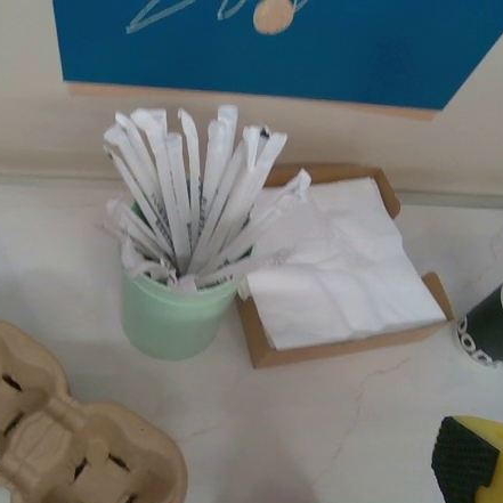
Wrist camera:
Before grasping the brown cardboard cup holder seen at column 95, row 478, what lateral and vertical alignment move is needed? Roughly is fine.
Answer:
left 9 cm and down 22 cm
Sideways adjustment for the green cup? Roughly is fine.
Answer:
left 3 cm
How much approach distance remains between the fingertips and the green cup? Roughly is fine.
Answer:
25 cm
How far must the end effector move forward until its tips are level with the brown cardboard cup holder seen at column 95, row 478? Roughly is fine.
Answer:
17 cm
